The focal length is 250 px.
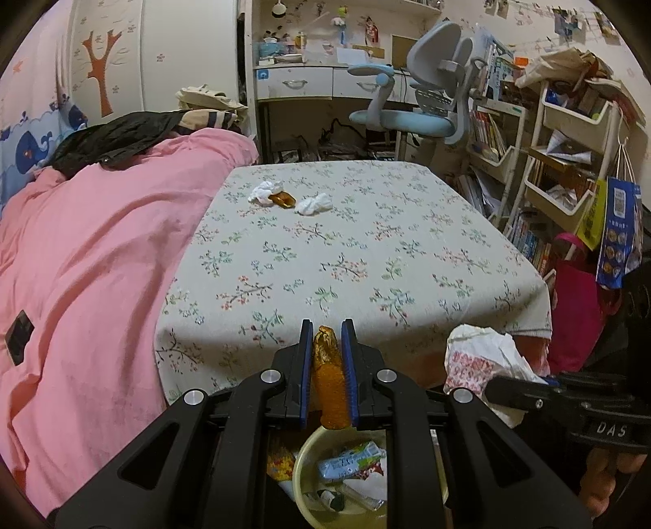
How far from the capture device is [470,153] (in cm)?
94.0

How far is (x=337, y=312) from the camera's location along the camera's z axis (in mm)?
233

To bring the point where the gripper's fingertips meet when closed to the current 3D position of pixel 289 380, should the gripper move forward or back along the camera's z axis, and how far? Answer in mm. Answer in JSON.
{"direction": "back", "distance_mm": 50}

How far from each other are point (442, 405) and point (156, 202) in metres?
0.44

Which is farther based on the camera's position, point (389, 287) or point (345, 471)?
point (345, 471)

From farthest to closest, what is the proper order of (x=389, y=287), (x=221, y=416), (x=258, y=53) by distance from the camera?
(x=258, y=53) > (x=389, y=287) > (x=221, y=416)

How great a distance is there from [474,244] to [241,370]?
357 millimetres

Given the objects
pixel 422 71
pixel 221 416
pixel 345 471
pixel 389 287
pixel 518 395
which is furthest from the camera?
pixel 422 71

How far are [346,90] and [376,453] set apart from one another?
1550 mm

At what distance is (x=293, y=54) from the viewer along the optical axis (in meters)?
1.02

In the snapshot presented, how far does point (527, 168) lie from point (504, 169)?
0.445 ft

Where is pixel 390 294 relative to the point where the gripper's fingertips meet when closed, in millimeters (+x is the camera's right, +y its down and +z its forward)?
(70, -4, 123)

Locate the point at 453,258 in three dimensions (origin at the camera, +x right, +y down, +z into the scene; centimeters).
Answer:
(17.2, -0.8, 30.4)

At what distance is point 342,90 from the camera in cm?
115.1

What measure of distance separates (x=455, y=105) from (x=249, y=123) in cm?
98.5

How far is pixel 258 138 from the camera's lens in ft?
4.17

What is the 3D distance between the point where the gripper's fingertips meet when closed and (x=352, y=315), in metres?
0.10

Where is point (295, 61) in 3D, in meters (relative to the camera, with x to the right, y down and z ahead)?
(-0.154, -1.105, 1.029)

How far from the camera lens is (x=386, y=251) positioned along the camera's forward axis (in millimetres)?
316

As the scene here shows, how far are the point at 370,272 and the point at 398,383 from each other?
21.3cm

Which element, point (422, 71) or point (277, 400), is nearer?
point (277, 400)

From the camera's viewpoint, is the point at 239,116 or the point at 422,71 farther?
the point at 239,116

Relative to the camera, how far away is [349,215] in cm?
39.3

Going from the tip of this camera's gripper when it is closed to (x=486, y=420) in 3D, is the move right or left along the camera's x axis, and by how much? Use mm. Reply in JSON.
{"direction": "right", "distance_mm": 47}

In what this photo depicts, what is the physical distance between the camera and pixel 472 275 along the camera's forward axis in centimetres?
27.4

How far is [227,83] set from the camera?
3.252 ft

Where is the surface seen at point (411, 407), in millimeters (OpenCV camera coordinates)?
(26, 43, 63)
